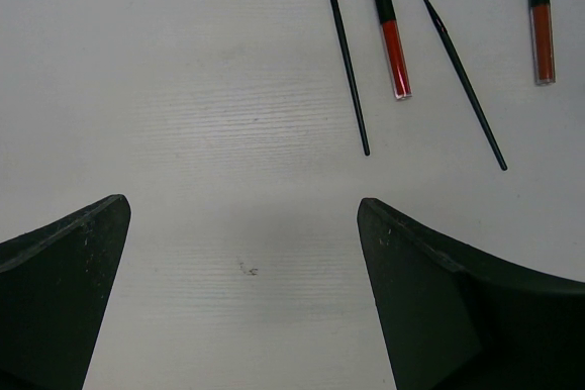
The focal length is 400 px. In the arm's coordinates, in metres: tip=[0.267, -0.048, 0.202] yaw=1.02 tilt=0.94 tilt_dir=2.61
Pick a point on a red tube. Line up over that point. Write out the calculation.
Red tube: pixel (395, 42)
Where the gripper would land: (257, 192)
Gap right in the image ≈ 0.115 m
Gap up in the image ≈ 0.125 m
Image right, in the arm's axes = (cos(yaw), sin(yaw)) = (cos(1.02), sin(1.02)) = (0.523, 0.852)
Image up, in the arm's axes = (-sin(yaw), cos(yaw)) = (-0.852, 0.523)
Move = gap right · image right + gap up · image up = 0.115 · (0.523, 0.852) + 0.125 · (-0.852, 0.523) = (-0.046, 0.163) m
New position = tip + move = (0.267, -0.048) + (-0.046, 0.163) = (0.221, 0.115) m
Distance to move = √((-0.046)² + 0.163²) = 0.169 m
Already lined up (within 0.02 m)? 0.169 ≥ 0.02, so no
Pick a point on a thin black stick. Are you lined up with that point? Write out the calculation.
Thin black stick: pixel (348, 62)
Where the gripper would land: (257, 192)
Gap right in the image ≈ 0.077 m
Gap up in the image ≈ 0.110 m
Image right, in the arm's axes = (cos(yaw), sin(yaw)) = (cos(1.02), sin(1.02)) = (0.523, 0.852)
Image up, in the arm's axes = (-sin(yaw), cos(yaw)) = (-0.852, 0.523)
Move = gap right · image right + gap up · image up = 0.077 · (0.523, 0.852) + 0.110 · (-0.852, 0.523) = (-0.053, 0.123) m
New position = tip + move = (0.267, -0.048) + (-0.053, 0.123) = (0.214, 0.075) m
Distance to move = √((-0.053)² + 0.123²) = 0.134 m
Lined up (within 0.02 m)? 0.134 ≥ 0.02, so no
